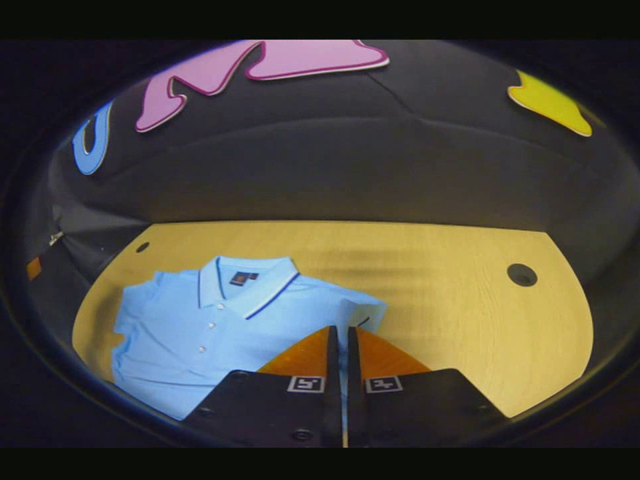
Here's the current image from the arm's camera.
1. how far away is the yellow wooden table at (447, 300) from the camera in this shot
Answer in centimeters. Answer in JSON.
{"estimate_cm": 21.8}
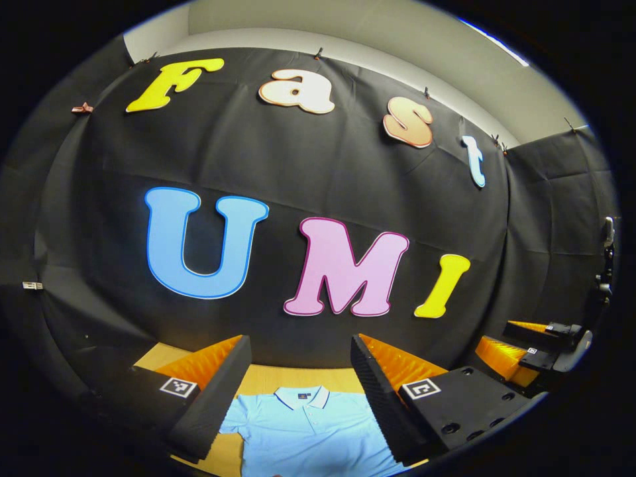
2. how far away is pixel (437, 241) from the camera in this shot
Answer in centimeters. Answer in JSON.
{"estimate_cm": 63.8}
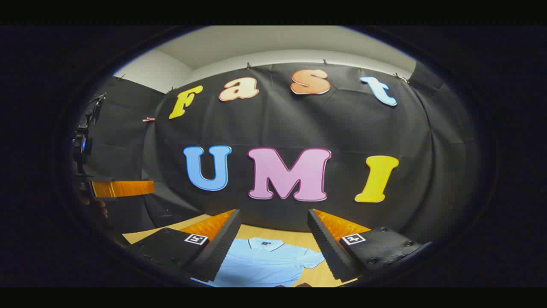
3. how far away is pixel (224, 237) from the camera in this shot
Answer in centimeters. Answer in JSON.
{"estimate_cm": 8.5}
